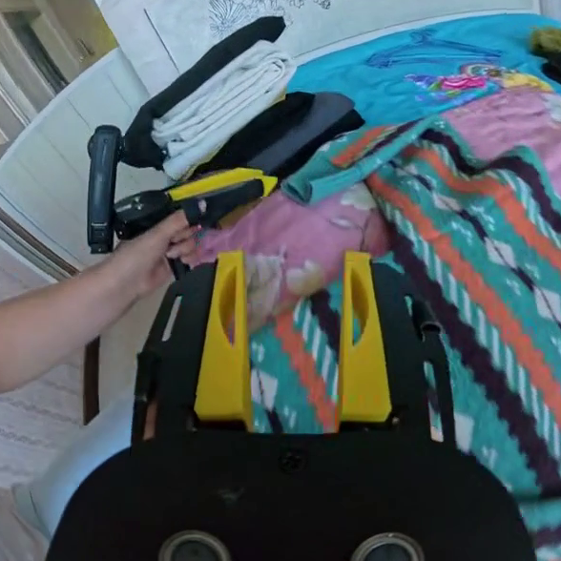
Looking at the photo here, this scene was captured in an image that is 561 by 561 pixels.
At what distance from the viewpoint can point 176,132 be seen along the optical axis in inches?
12.97

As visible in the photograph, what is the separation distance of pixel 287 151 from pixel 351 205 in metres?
0.13

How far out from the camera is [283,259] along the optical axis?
28.1 centimetres

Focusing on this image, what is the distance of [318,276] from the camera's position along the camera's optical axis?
0.832 ft

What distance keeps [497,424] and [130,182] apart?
44.01 inches

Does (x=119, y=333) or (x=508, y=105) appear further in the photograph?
(x=119, y=333)

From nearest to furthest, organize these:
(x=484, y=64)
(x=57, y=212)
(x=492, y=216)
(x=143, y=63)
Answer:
(x=492, y=216), (x=484, y=64), (x=143, y=63), (x=57, y=212)

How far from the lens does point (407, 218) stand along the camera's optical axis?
24.3 centimetres

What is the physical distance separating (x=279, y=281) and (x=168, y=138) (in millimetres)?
267

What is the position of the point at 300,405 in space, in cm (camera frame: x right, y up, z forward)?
(1.4, -9.4, 19.1)

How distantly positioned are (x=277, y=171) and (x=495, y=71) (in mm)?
584

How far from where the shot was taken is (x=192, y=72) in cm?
29.7

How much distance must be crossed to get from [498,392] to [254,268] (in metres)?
0.25

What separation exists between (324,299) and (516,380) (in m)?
0.16

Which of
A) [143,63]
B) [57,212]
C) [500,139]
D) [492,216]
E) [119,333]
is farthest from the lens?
[119,333]

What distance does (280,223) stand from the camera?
311 millimetres

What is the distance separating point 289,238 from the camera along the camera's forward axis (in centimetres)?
29.3

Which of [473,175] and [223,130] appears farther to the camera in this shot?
[223,130]

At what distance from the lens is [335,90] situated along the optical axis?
1.632 feet

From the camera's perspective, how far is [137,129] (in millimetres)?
301

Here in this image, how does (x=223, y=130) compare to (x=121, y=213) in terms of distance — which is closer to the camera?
(x=121, y=213)

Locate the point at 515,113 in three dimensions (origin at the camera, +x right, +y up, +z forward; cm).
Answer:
(38.5, 26.1, 27.5)

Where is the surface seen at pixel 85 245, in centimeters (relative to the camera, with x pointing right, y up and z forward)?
(-84.1, 12.8, 97.6)
